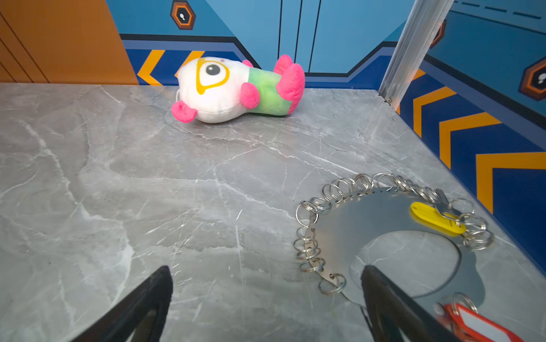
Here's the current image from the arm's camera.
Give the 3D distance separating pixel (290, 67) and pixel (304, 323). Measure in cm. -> Somewhere around 26.6 centimetres.
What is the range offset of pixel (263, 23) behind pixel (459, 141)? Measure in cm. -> Around 6.5 centimetres, I think.
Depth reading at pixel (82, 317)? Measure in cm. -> Somewhere near 14.3 centimetres.
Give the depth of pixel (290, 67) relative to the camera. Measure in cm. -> About 26.5 centimetres from the camera.
